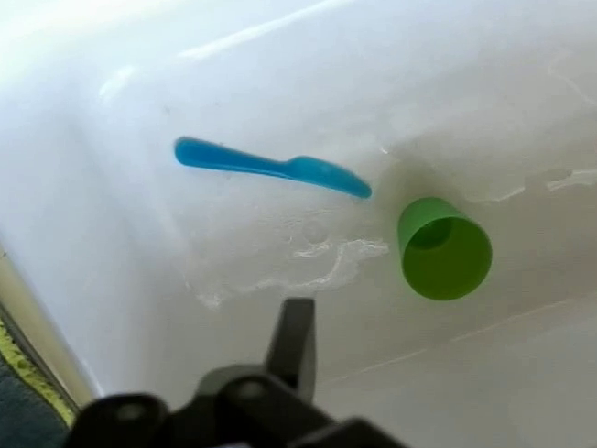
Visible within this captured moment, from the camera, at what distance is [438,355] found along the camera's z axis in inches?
25.35

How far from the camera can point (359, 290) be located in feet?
2.075

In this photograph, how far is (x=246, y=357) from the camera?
2.135 feet

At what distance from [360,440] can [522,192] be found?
0.553 m

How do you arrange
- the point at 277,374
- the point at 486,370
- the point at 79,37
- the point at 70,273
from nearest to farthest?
the point at 277,374 < the point at 79,37 < the point at 70,273 < the point at 486,370

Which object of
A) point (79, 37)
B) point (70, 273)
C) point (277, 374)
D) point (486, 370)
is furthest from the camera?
point (486, 370)

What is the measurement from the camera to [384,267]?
0.626 meters

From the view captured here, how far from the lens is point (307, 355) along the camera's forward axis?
0.456 ft

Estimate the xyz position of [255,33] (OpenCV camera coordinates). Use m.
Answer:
(-0.032, -0.149, 0.538)

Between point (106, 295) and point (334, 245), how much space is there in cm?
20.4

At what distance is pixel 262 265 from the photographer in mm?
623

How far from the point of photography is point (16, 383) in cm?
38.7

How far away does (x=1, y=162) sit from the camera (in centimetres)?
44.7

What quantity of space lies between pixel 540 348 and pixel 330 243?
22.7 centimetres

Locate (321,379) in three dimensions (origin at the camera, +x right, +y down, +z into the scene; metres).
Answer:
(0.024, 0.154, 0.660)

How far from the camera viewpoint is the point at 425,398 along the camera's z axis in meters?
0.624

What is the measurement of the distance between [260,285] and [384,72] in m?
0.222

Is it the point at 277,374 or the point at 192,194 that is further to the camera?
the point at 192,194

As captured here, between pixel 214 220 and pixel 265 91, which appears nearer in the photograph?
pixel 265 91

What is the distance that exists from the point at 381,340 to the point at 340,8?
308mm

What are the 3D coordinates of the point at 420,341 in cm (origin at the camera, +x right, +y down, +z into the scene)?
(12.1, 11.5, 64.8)

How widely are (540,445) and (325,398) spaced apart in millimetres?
208

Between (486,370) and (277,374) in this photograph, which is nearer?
(277,374)
